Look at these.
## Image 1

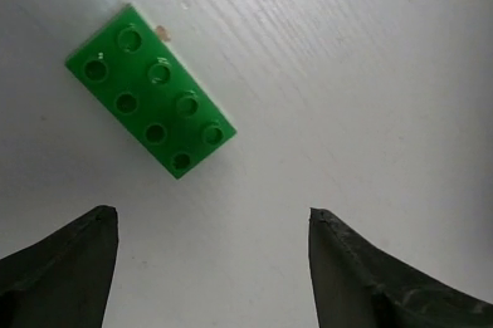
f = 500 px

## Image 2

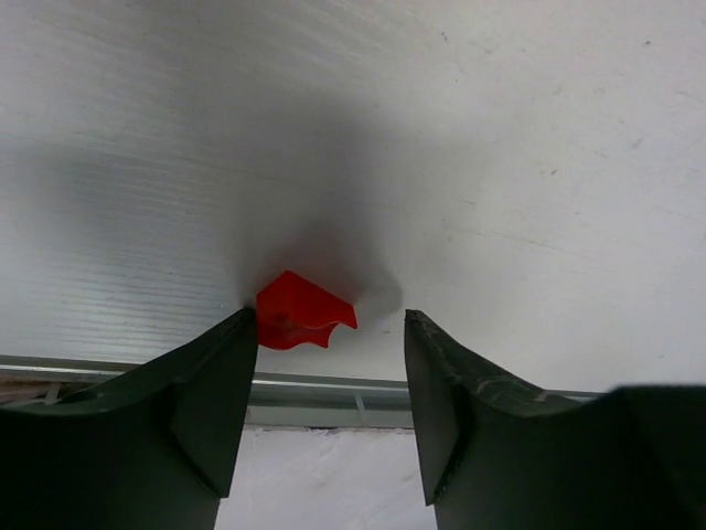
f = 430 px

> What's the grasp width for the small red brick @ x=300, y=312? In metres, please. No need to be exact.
0.02 m
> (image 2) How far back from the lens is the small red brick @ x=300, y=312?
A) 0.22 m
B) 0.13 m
B
